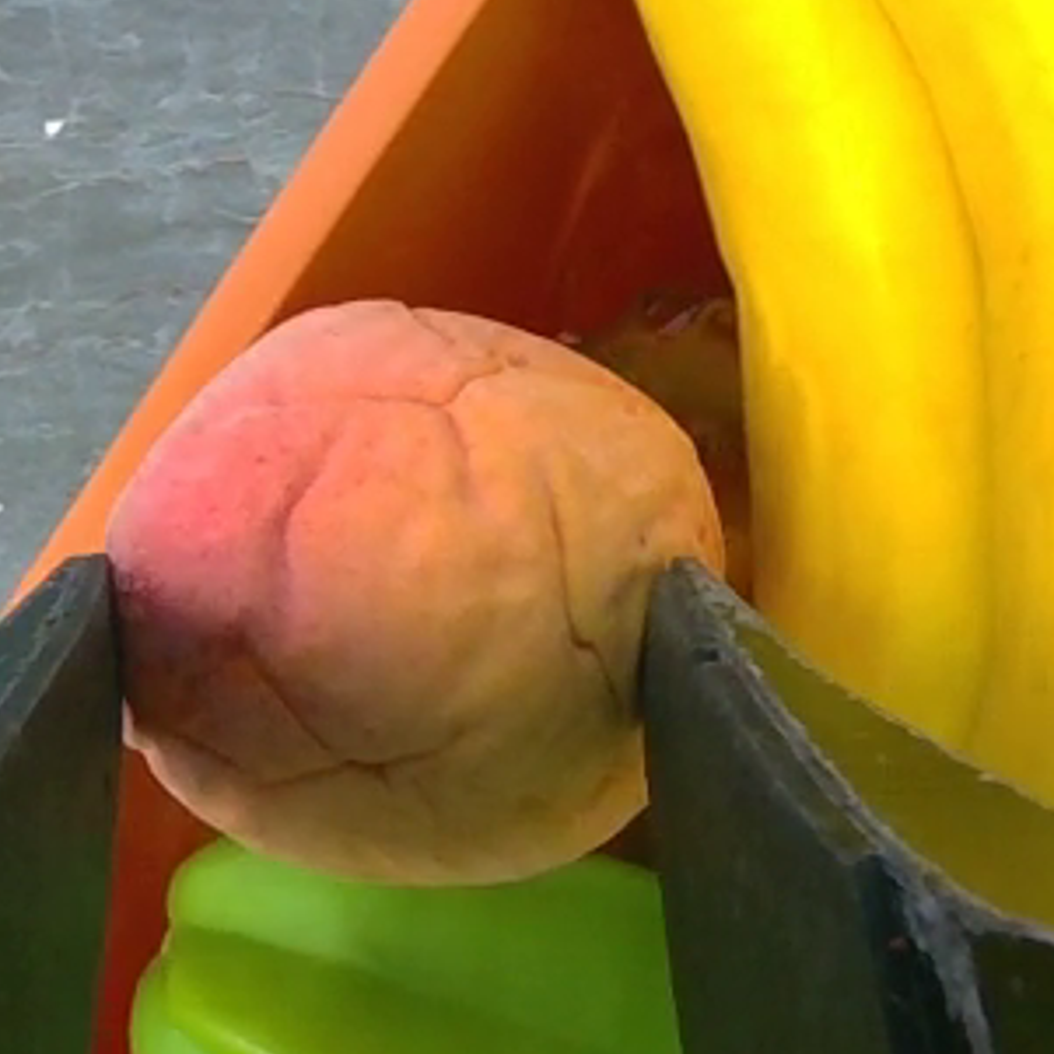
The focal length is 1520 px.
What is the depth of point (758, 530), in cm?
18.7
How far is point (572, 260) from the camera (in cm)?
25.2
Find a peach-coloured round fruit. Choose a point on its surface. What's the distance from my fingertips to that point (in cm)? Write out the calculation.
Where the fingertips would meet: at (389, 589), depth ~ 15.0 cm
Peach-coloured round fruit: at (407, 509), depth ~ 13.4 cm
Ahead = object depth - fingertip depth = 13.4 - 15.0 = -1.6 cm
Right of the fingertips ~ 0.2 cm
Down from the fingertips ~ -0.9 cm
Distance = sqrt(ahead**2 + right**2 + down**2) = sqrt((-1.6)**2 + 0.2**2 + (-0.9)**2) = 1.8 cm
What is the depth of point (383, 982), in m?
0.176
